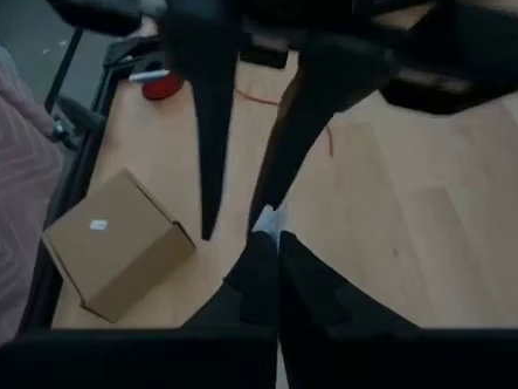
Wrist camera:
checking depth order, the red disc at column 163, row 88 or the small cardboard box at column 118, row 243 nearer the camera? the small cardboard box
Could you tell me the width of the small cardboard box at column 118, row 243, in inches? approx. 3.9 inches
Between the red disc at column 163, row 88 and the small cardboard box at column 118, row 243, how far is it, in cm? approx. 26.1 centimetres
